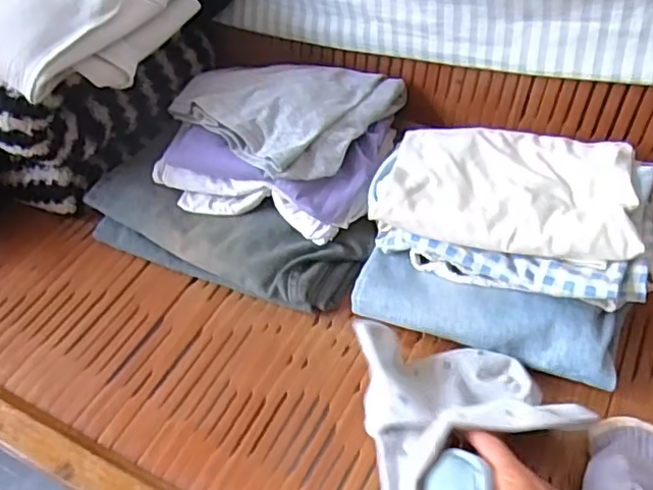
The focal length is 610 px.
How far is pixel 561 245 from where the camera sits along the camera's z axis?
1.642 feet

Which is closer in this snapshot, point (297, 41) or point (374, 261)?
point (374, 261)

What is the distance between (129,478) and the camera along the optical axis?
48.7 cm

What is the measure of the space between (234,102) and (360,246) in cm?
19.5

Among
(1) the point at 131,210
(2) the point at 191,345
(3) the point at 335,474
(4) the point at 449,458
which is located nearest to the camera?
(4) the point at 449,458

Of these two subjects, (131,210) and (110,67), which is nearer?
(110,67)

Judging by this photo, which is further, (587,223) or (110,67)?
(110,67)

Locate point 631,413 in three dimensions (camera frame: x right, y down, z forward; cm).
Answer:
(25.7, 14.2, 51.0)

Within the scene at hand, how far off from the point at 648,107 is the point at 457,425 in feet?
1.178

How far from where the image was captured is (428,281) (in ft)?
1.847

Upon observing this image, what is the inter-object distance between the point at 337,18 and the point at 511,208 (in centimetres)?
30.0

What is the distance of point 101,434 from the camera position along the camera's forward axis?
52.4 cm

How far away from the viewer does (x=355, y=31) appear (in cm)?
66.2

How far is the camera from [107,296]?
62.4cm

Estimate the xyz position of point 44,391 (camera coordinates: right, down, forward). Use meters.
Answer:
(-0.258, 0.134, 0.554)

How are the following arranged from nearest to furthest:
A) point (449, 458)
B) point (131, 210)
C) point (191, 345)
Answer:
1. point (449, 458)
2. point (191, 345)
3. point (131, 210)

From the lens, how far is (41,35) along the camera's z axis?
1.787 ft

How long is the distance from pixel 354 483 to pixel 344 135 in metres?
0.318

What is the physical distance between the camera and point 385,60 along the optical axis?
675 millimetres

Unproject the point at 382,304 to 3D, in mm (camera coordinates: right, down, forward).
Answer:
(52, 54, 557)

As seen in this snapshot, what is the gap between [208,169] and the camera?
64.1 centimetres

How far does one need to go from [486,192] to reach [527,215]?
0.043 metres

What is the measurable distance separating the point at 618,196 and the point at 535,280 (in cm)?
10.0
